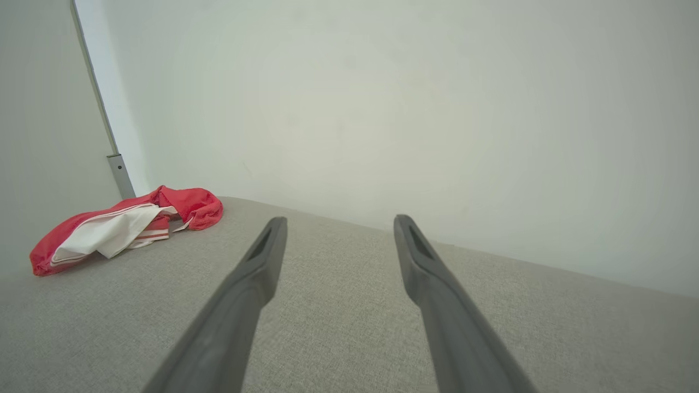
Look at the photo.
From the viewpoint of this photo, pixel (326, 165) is 62.6 cm away.
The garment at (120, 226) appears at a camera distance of 36.2 cm.
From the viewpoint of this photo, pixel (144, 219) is 38.0 cm away.
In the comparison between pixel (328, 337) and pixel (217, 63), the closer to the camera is pixel (328, 337).
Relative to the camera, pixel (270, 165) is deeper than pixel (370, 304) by 43.3 cm.
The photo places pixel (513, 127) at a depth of 43.9 cm.
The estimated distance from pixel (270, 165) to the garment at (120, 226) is 38.6 cm.
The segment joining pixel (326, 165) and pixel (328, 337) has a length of 45.5 cm.
